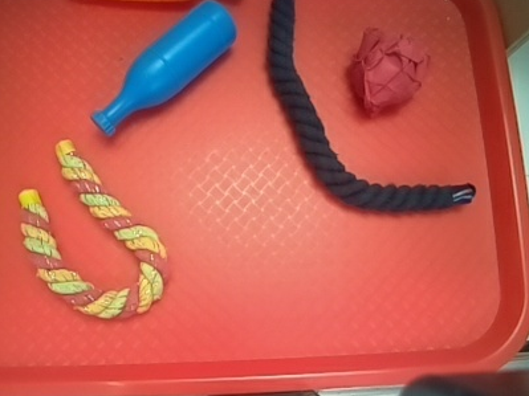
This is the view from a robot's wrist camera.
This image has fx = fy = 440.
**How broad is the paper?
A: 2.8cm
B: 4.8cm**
B

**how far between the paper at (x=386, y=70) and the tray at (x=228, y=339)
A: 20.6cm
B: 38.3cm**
A

